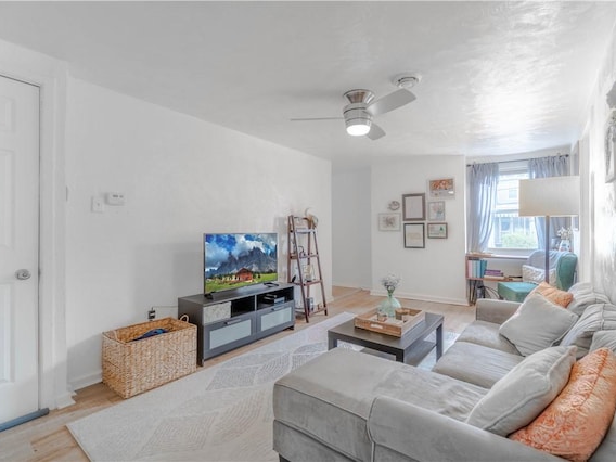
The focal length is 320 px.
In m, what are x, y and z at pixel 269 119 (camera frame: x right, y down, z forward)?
(-0.41, -1.18, 3.41)

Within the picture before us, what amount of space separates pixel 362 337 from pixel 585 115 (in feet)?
10.4

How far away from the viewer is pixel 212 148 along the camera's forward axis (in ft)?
11.8

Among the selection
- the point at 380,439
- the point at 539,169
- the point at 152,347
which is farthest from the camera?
the point at 539,169

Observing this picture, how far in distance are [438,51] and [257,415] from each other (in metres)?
2.68

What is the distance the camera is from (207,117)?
3380 millimetres

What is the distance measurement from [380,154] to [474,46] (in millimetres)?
3047

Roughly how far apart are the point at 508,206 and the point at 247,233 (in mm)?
4294

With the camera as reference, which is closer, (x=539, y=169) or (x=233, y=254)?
(x=233, y=254)

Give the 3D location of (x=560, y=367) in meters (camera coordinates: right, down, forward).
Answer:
(0.93, 0.50, 1.14)

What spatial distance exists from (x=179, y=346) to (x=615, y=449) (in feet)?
8.75

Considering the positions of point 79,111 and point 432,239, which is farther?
point 432,239

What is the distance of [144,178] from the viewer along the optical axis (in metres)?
3.00

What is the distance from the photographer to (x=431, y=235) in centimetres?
537

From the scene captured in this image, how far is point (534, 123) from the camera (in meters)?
3.48

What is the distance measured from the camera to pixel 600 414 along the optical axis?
896 millimetres

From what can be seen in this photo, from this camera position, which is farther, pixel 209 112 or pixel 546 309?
pixel 209 112

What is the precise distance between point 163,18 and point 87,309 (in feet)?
7.23

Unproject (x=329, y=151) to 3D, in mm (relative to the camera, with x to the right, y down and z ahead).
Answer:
(322, -1197, 4785)

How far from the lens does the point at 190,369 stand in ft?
9.03

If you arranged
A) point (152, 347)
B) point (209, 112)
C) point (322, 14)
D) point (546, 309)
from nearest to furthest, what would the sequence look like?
point (322, 14) < point (546, 309) < point (152, 347) < point (209, 112)

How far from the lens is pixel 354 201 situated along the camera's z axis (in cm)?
675

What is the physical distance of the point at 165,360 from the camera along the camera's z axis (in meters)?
2.59
